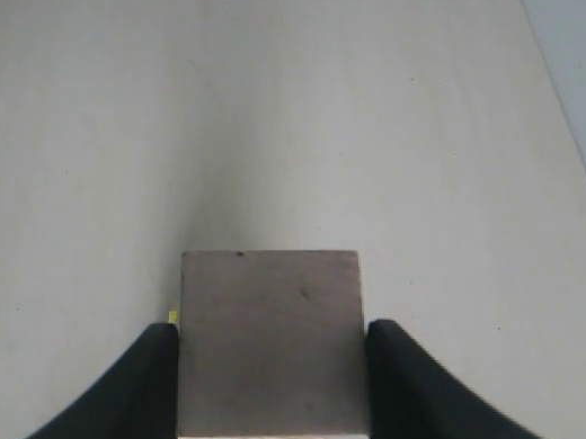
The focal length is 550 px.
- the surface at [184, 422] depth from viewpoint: 10.7 cm
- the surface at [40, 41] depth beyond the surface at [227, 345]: 35.5 cm
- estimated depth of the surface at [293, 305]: 11.7 cm
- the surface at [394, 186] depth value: 47.2 cm
